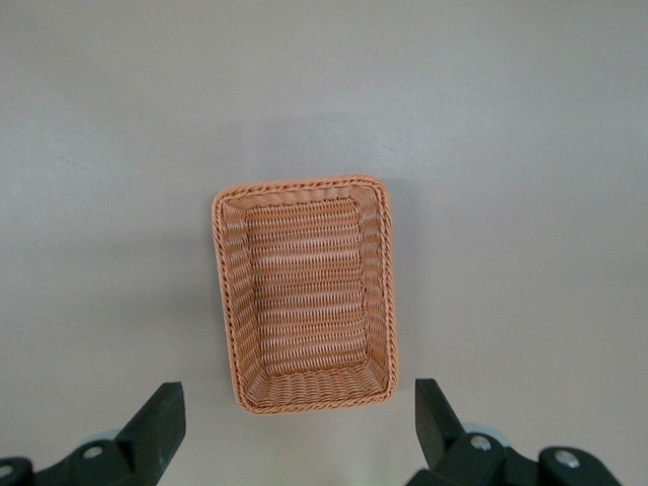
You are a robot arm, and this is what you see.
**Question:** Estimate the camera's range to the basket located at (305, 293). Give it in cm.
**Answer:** 61.2

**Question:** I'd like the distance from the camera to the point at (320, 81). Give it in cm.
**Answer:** 56.3

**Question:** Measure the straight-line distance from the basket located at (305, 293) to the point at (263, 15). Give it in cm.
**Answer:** 40.7

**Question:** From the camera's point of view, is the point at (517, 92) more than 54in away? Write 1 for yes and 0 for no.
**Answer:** 0

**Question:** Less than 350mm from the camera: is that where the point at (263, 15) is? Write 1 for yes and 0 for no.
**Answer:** 0

